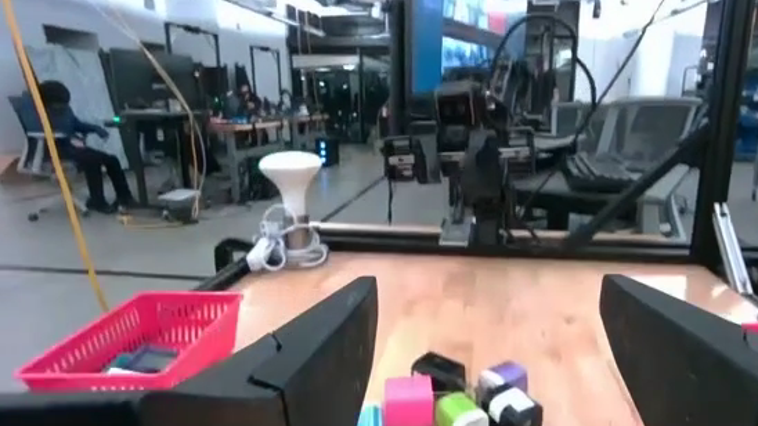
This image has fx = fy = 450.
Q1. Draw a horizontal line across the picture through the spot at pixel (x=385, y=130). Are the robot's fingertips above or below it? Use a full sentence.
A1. In the picture, the robot's fingertips are below the spot at pixel (x=385, y=130).

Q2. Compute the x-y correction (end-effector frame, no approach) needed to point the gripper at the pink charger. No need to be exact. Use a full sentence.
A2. Pointing the fingers straight at the pink charger calls for a shift of 4 cm to the left and 22 cm down.

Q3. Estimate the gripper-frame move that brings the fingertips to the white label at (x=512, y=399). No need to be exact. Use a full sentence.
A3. Measured from the fingertips in the gripper's own frame, the white label at (x=512, y=399) lies 4 cm to the right, 21 cm down and 19 cm forward.

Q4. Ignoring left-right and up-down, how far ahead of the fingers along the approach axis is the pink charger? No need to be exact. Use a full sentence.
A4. In the gripper's forward direction, the gap from the tips to the pink charger measures 19 cm.

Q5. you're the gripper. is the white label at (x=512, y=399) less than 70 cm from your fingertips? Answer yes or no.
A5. Yes

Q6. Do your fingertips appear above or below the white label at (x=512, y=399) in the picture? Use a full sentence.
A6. In the picture, the fingertips are above the white label at (x=512, y=399).

